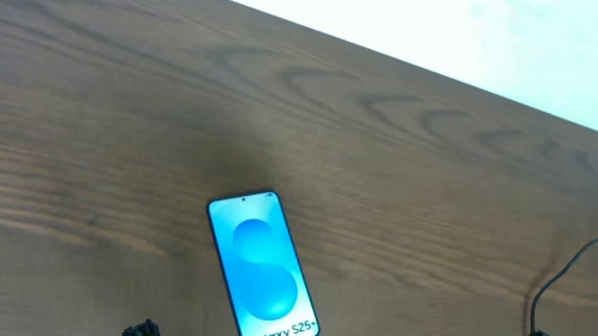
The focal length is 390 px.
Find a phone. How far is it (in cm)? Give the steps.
Pixel: (270, 299)
Edges: (224, 281), (297, 262)
Span in pixels = sqrt((297 - 224)^2 + (281 - 262)^2) = 75 px
Actual span: about 7.2 cm
Depth = focal length * actual span / span in pixels = 390 * 7.2 / 75 = 37.4 cm
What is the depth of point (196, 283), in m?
0.358
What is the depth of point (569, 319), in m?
0.525
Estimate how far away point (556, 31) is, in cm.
54.1
